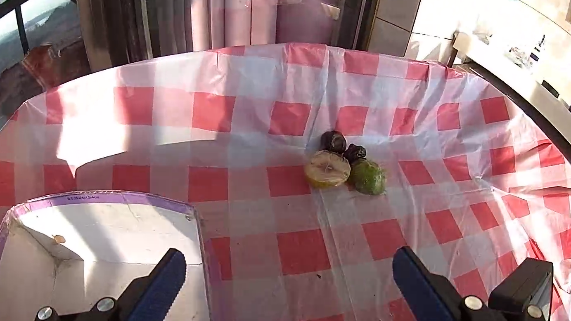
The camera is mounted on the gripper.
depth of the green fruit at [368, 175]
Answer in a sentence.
The green fruit at [368, 175] lies at roughly 35.3 centimetres from the camera.
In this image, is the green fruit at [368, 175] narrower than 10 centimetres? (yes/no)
Yes.
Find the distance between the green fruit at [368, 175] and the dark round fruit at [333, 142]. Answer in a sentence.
distance from the green fruit at [368, 175] to the dark round fruit at [333, 142] is roughly 8.0 centimetres
